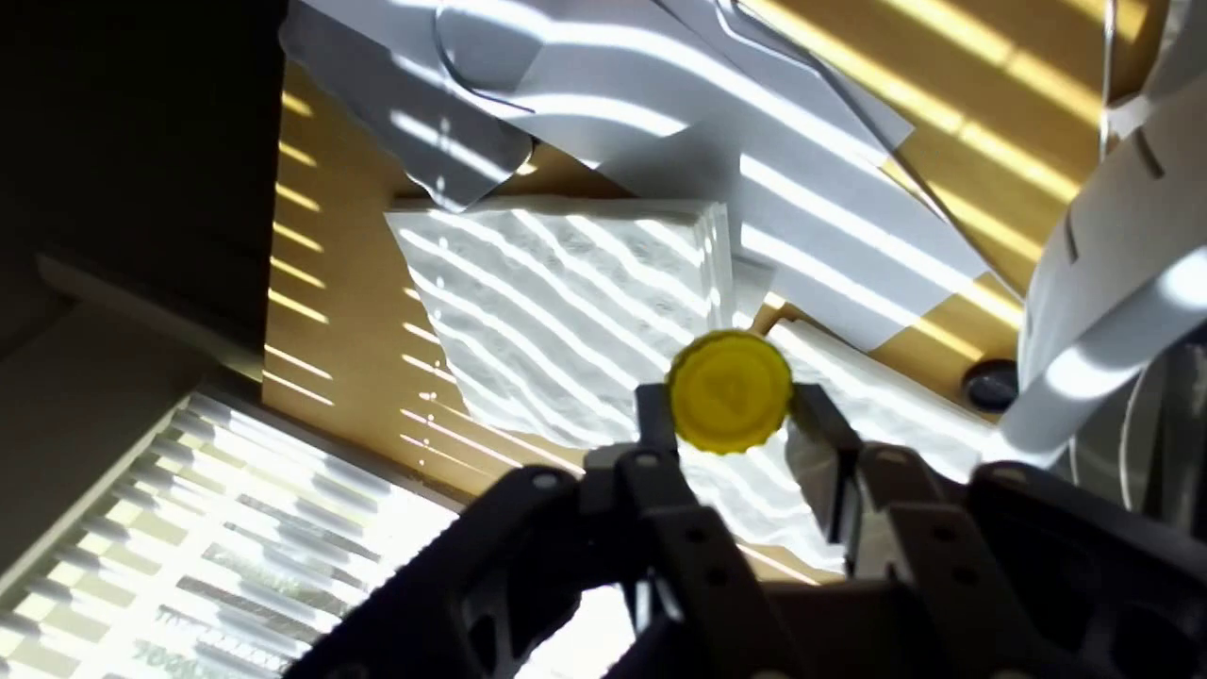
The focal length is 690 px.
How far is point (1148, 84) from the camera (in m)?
0.238
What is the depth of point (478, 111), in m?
0.298
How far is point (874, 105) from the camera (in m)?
0.270
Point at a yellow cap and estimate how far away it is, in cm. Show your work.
Pixel: (731, 375)
Edge pixels: (724, 330), (737, 452)
Span in the image = √((737 - 724)² + (452 - 330)²) = 123 px
True span ≈ 3.1 cm
Depth = focal length · true span / span in the image = 690 · 3.1 / 123 = 17.4 cm
